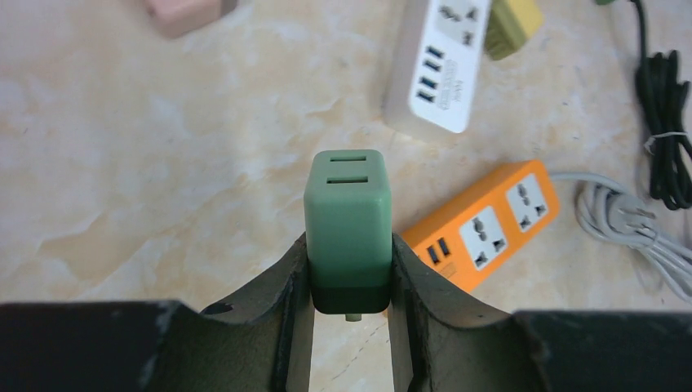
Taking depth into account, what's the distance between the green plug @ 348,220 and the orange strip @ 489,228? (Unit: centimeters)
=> 16.8 cm
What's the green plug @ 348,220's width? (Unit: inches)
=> 1.0 in
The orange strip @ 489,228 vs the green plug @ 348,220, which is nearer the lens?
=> The green plug
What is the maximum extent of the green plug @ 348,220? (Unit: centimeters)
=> 5.5 cm
